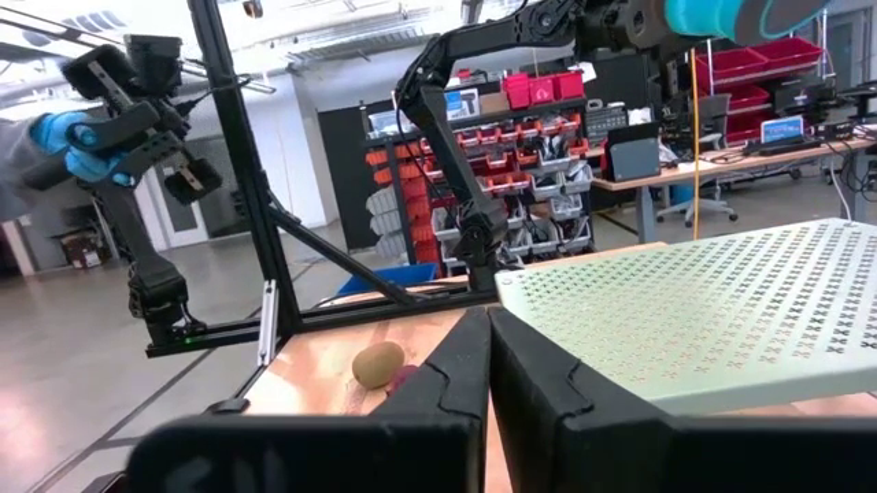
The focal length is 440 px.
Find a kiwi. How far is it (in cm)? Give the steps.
Location: (378, 360)
Edge pixels: (359, 382), (397, 344)
Size in the image = sqrt((397 - 359)**2 + (382 - 344)**2) = 54 px
True size ~ 6.7 cm
Distance = focal length * true size / size in the image = 440 * 6.7 / 54 = 54.6 cm
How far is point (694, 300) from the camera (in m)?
0.305
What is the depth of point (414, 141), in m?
2.610
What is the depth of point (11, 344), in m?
3.931
